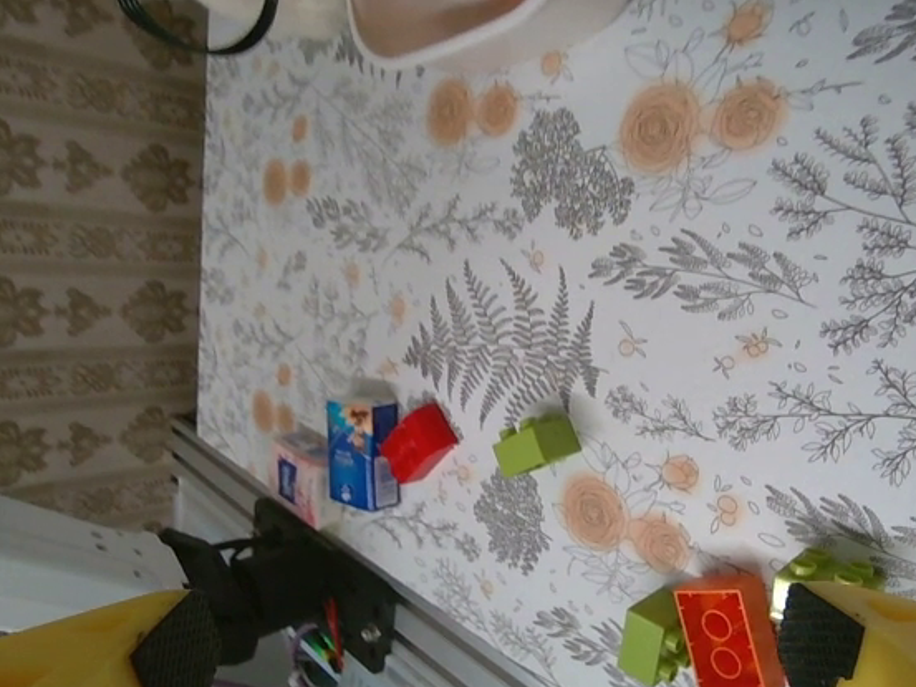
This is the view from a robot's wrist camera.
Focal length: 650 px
If a scanner bar swept this photo starting at its right side, which would it pass over sooner, the red-orange brick at 727,639 or the blue-and-white packet at 360,451? Answer: the red-orange brick
Suppose the loose red brick at 421,442 was accidentally set down in the red-orange brick at 727,639's spot. To return it, should it go right or left in this view? Answer: left
Cutting a taut straight cable from the camera to each object, which object, the blue-and-white packet at 360,451 or the red-orange brick at 727,639, gets the longer cable? Answer: the blue-and-white packet
Could a small leftward step, from the camera's view, help line the gripper up with the blue-and-white packet at 360,451? Answer: yes
